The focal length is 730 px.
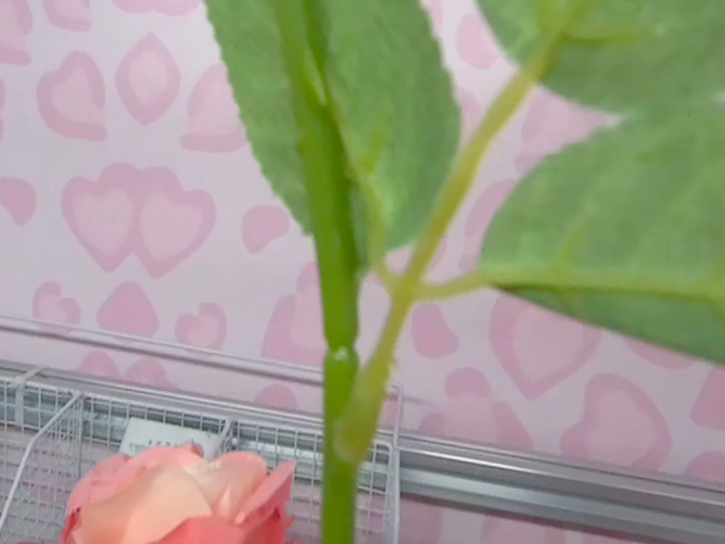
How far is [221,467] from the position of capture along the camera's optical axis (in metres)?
0.213

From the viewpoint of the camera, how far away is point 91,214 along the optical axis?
54.3 cm

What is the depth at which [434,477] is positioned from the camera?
50.7 centimetres

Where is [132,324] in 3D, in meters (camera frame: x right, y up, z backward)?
(-0.177, -0.035, -0.554)

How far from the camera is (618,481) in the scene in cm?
50.4

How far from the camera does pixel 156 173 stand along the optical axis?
535mm

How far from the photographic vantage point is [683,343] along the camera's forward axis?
7.6 cm

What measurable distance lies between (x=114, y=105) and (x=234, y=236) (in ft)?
0.425

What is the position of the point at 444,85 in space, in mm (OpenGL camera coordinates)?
(9, 21, -85)

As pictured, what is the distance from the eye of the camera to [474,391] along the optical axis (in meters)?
0.534

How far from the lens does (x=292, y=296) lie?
544 millimetres

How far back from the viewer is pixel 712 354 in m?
0.075

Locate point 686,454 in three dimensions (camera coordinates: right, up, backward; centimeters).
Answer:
(21.6, -11.1, -52.2)
